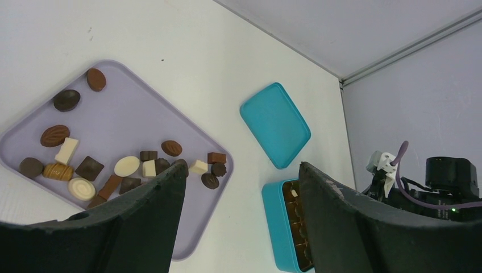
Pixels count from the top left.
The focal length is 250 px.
(1) If a conveyor moved the dark chocolate at <67, 98> sideways until it reached the gripper, would it carry the dark chocolate at <67, 98> left or right in the camera image?
Solution: Right.
(2) In normalised coordinates running from -1 at the left edge to +1 at the right edge, is the dark chocolate at <67, 98>'s horizontal coordinate negative or positive?
Solution: Negative.
